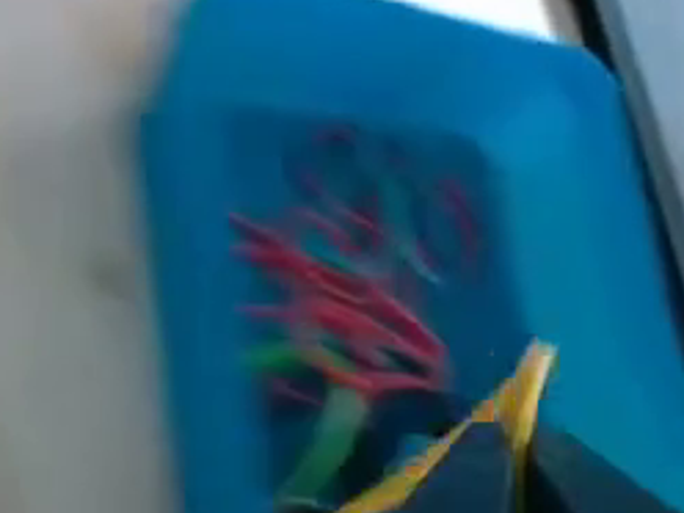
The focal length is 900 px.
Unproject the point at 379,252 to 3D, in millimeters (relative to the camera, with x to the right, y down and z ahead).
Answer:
(15, -1, 350)

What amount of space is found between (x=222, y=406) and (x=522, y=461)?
15.6cm

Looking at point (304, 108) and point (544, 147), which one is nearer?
point (304, 108)

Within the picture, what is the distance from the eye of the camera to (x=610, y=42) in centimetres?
47.1

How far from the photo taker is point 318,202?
1.135 ft

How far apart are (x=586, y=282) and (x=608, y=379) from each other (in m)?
0.041

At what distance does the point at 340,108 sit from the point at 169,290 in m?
0.119

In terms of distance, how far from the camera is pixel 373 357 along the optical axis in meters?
0.313

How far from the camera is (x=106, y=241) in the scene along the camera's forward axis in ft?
0.980

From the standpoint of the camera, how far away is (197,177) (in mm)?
254

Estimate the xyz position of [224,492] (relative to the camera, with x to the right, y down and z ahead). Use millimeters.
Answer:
(-30, 62, 239)

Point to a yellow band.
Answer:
[395,503]

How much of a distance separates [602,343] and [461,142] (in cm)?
11.0

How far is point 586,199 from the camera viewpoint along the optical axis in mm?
370

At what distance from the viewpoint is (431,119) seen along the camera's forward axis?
0.388 metres

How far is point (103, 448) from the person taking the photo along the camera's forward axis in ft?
0.905

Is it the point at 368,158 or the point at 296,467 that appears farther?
the point at 368,158

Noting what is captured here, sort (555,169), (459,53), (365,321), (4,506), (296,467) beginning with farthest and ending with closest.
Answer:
(555,169), (459,53), (365,321), (296,467), (4,506)
